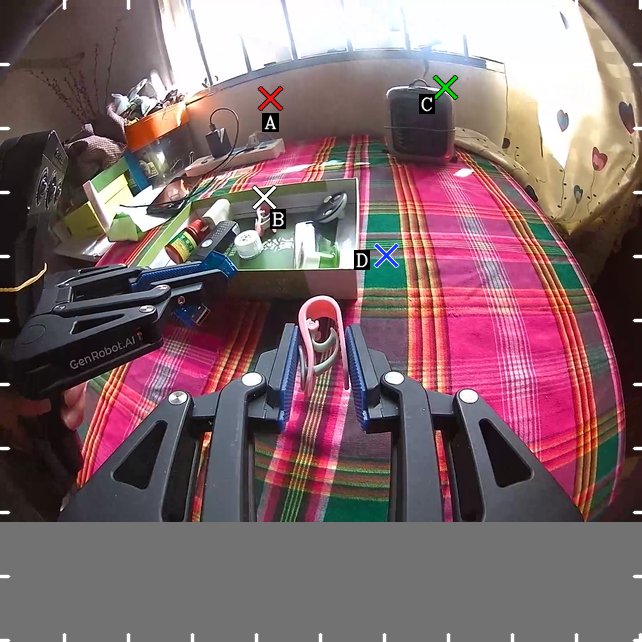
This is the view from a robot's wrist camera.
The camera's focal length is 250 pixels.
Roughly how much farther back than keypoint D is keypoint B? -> 75 millimetres
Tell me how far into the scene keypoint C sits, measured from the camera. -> 400 millimetres
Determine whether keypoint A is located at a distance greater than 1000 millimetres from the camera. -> no
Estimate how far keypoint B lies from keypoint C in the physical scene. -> 500 millimetres
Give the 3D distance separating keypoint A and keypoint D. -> 568 millimetres
